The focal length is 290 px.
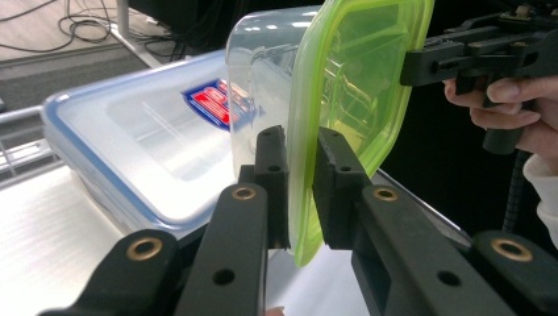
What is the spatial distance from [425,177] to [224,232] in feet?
3.99

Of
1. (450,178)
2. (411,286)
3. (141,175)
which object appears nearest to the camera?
(411,286)

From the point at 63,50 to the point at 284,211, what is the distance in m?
2.04

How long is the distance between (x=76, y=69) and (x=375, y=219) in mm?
1916

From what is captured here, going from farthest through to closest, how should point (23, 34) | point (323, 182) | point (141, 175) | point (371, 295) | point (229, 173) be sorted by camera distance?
point (23, 34) → point (229, 173) → point (141, 175) → point (323, 182) → point (371, 295)

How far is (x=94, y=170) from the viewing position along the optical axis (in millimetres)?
149

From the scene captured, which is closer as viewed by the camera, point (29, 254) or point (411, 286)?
point (411, 286)

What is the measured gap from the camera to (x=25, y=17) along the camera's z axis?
1.66 m

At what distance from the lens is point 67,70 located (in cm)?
151.0

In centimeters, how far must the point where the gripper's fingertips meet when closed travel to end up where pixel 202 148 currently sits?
8.8

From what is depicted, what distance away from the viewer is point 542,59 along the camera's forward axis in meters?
0.18

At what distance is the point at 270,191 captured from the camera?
84mm

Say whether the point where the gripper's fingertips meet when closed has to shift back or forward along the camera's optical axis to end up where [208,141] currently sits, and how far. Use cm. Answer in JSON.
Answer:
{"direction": "forward", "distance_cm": 7.6}

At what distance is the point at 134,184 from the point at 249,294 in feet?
0.40

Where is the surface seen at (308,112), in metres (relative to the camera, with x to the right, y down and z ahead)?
(0.010, -0.016, 0.100)

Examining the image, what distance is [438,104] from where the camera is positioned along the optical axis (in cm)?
100.7

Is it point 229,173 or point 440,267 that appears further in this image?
point 229,173

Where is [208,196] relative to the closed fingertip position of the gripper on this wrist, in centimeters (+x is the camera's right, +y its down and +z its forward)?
(-4.4, 2.6, 5.1)

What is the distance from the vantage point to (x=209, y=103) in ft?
0.68

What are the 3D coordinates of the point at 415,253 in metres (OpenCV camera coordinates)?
(0.028, 0.019, 0.058)

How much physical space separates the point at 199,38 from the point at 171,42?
254 millimetres

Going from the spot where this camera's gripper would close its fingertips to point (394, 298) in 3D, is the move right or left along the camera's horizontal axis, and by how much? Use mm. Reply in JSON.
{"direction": "right", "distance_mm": 19}

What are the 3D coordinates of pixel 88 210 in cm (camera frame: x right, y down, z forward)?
(-13.7, 3.7, 20.4)

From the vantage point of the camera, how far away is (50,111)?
16.3 centimetres

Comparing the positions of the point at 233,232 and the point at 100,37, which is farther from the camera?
the point at 100,37

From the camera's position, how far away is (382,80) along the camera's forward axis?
197 millimetres

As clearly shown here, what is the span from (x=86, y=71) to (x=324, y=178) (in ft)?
6.15
